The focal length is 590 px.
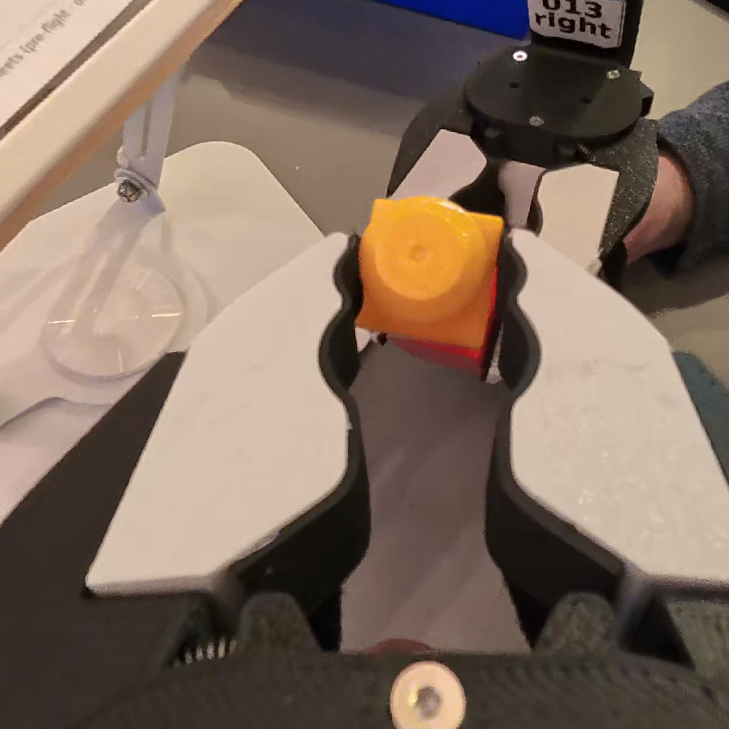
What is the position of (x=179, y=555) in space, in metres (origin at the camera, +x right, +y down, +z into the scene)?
(-0.019, 0.020, 0.070)

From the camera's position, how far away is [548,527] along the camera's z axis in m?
0.068

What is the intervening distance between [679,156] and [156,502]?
311 millimetres

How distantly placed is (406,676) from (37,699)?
33 millimetres

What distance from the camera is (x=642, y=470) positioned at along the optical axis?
7.2 centimetres

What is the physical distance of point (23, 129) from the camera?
0.465ft

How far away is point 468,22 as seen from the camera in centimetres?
40.4

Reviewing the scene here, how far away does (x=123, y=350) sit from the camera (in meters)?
0.305

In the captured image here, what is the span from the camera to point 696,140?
0.286m

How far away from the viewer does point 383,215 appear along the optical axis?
0.390 ft

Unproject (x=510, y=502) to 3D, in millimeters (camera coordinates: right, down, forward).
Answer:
(18, 16, 72)

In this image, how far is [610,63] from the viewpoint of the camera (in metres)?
0.225

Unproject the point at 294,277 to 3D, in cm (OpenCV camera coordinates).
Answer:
(-1.2, -1.7, 11.0)

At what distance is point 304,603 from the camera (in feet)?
0.257
